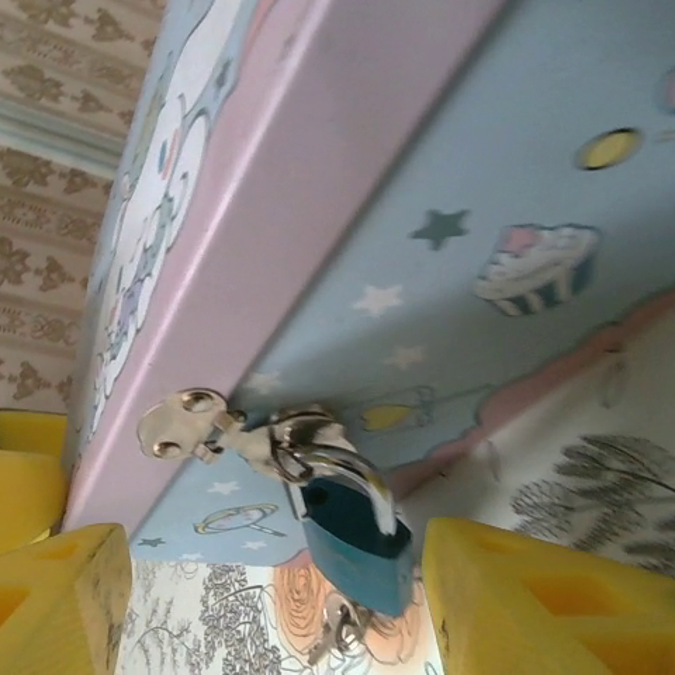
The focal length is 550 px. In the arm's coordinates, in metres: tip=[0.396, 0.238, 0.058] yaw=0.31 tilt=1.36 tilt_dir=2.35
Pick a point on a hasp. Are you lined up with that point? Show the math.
Hasp: pixel (190, 422)
Where the gripper would land if lowered straight down: (394, 559)
Gap right in the image ≈ 0.007 m, ignoring height (the point only appears left of the landing spot because of the viewpoint)
Gap up in the image ≈ 0.017 m
Image right, in the arm's axes = (cos(yaw), sin(yaw)) = (cos(0.31), sin(0.31)) = (0.952, 0.305)
Image up, in the arm's axes = (-sin(yaw), cos(yaw)) = (-0.305, 0.952)
Move = gap right * image right + gap up * image up = 0.007 * (0.952, 0.305) + 0.017 * (-0.305, 0.952) = (0.001, 0.018) m
Target = tip + move = (0.396, 0.238) + (0.001, 0.018) = (0.397, 0.256) m
Distance to move = sqrt(0.001^2 + 0.018^2) = 0.018 m
Lined up (within 0.02 m)? 0.018 < 0.02, so yes
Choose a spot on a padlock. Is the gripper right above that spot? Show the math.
Padlock: pixel (359, 549)
Where the gripper would land if lowered straight down: (394, 559)
Gap right in the image ≈ -0.006 m
Gap up in the image ≈ 0.003 m
Image right, in the arm's axes = (cos(yaw), sin(yaw)) = (cos(0.31), sin(0.31)) = (0.952, 0.305)
Image up, in the arm's axes = (-sin(yaw), cos(yaw)) = (-0.305, 0.952)
Move = gap right * image right + gap up * image up = -0.006 * (0.952, 0.305) + 0.003 * (-0.305, 0.952) = (-0.007, 0.001) m
Target = tip + move = (0.396, 0.238) + (-0.007, 0.001) = (0.389, 0.239) m
Distance to move = sqrt((-0.007)^2 + 0.001^2) = 0.007 m
Lined up (within 0.02 m)? 0.007 < 0.02, so yes
